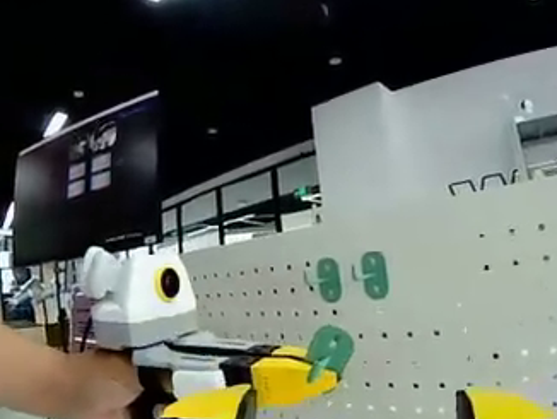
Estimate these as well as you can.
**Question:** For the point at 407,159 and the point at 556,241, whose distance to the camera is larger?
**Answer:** point at 407,159

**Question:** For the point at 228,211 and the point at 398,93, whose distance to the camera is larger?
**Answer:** point at 228,211

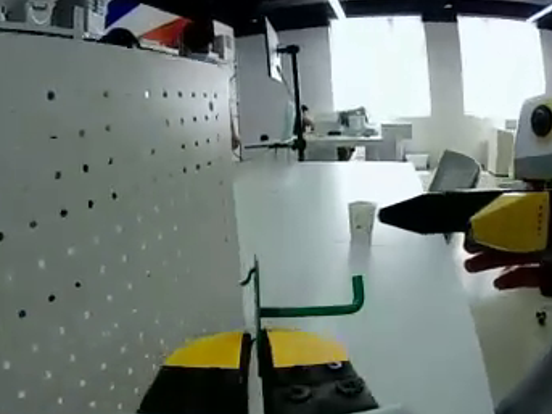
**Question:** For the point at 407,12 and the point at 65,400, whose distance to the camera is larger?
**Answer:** point at 407,12

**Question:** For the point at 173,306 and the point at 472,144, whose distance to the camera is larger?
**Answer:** point at 472,144

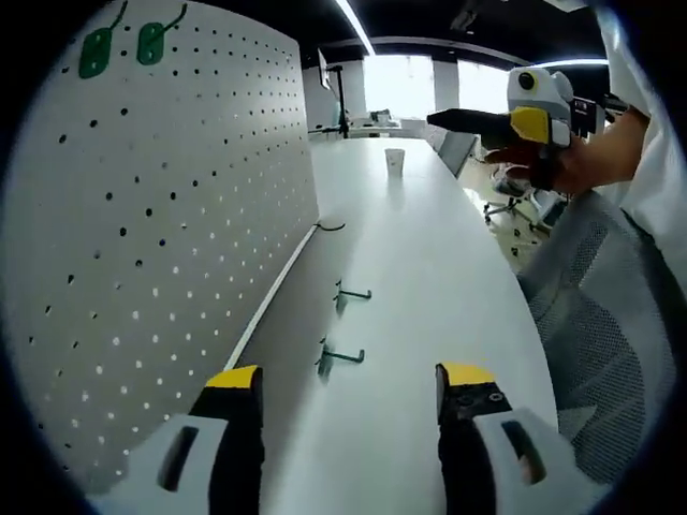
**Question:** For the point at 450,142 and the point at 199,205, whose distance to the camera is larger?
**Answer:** point at 450,142

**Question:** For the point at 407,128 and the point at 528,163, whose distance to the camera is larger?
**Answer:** point at 407,128

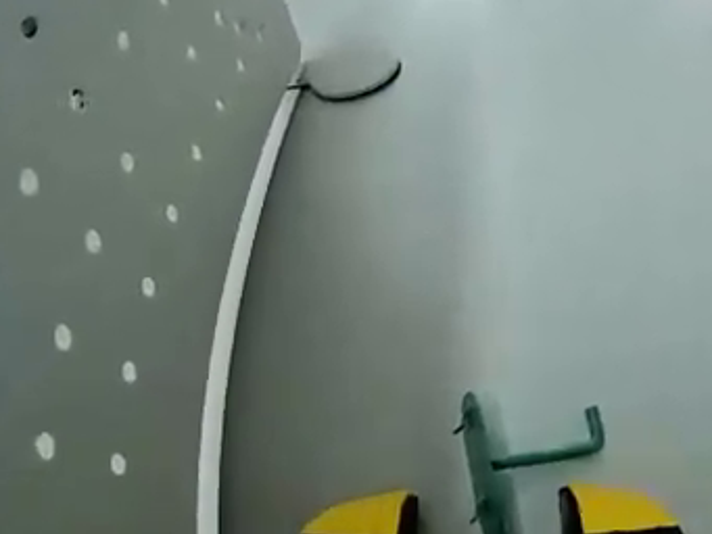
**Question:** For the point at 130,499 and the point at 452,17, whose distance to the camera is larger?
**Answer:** point at 452,17

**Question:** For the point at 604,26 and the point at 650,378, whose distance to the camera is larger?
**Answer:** point at 604,26

